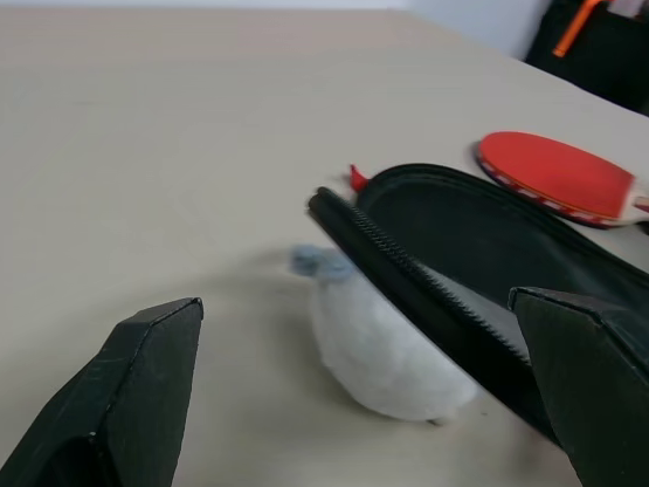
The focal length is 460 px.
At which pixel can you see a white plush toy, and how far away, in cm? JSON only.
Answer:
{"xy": [375, 347], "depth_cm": 16.0}

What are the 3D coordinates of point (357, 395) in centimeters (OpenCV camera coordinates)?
(1.2, 5.5, 16.6)

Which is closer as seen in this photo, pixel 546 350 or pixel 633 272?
pixel 546 350

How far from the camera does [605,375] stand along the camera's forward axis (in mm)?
72

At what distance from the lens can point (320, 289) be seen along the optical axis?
168 millimetres

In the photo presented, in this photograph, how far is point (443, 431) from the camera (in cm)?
19.8

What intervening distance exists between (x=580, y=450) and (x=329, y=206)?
0.089 metres

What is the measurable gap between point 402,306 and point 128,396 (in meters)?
0.070

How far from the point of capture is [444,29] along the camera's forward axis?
82.8 cm

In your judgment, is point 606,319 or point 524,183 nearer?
point 606,319

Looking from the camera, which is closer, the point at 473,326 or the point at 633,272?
the point at 473,326

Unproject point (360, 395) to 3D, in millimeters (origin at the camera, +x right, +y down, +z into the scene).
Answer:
(13, 55, 166)

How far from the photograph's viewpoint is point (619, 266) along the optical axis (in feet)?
1.011

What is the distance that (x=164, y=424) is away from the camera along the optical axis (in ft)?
0.252

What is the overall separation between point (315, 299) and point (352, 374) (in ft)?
0.099

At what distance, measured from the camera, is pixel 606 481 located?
72mm

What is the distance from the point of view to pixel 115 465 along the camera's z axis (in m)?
0.060
